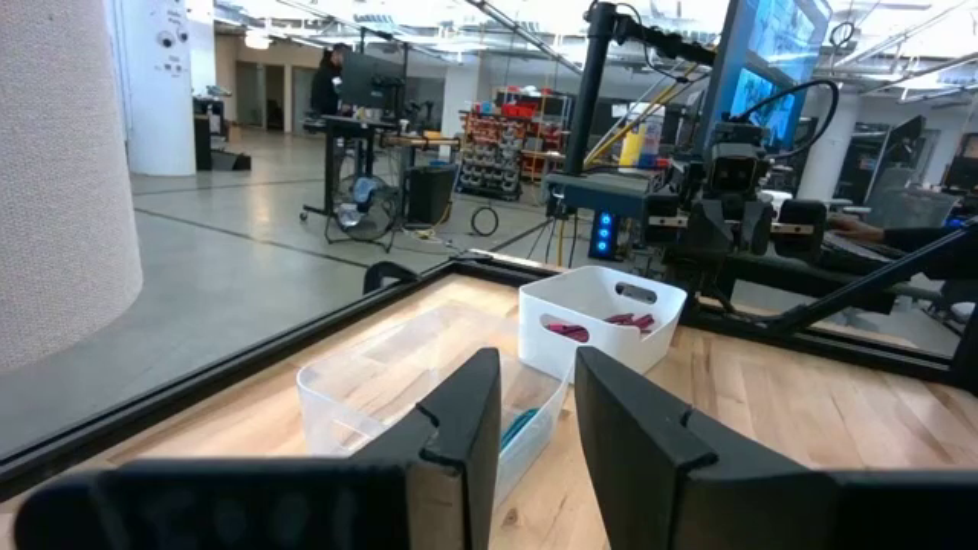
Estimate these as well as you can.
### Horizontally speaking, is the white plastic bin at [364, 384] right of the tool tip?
no

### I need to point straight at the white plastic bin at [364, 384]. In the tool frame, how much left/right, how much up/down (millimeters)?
Move the gripper 116 mm left and 163 mm down.

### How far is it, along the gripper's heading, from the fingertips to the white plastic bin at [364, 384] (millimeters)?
254 mm ahead.

